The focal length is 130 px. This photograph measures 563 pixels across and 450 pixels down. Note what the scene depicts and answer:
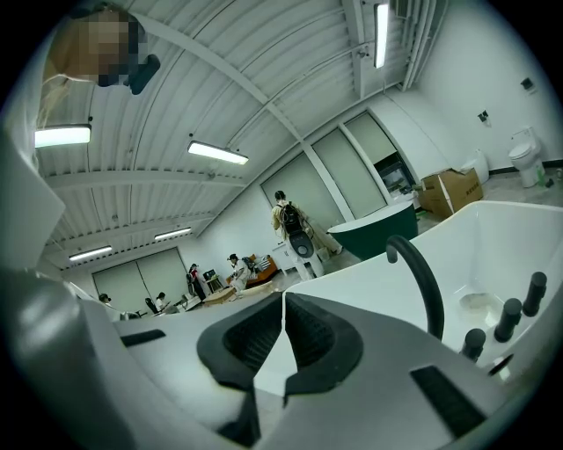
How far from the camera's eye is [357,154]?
2.582 m

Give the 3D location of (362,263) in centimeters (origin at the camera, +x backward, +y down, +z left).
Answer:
(-74.1, 24.3, -49.6)

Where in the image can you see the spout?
(420,272)

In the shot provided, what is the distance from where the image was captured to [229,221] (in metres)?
4.438

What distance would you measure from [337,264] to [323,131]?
3.042m

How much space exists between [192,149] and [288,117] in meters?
1.863

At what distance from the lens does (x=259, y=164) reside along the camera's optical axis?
3351mm

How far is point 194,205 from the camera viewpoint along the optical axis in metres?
3.418

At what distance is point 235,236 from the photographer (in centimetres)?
440.5

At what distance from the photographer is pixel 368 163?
243.6 cm

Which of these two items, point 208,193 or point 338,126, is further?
point 208,193

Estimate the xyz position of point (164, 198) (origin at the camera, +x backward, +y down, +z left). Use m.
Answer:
(-2.349, -0.590, 2.676)

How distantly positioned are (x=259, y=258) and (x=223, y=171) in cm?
268.3

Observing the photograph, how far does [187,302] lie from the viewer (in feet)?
12.738

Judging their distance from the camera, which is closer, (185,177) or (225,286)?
(185,177)

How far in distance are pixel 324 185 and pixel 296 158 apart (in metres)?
1.025

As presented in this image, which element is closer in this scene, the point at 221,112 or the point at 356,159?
the point at 221,112

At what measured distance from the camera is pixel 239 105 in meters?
1.507
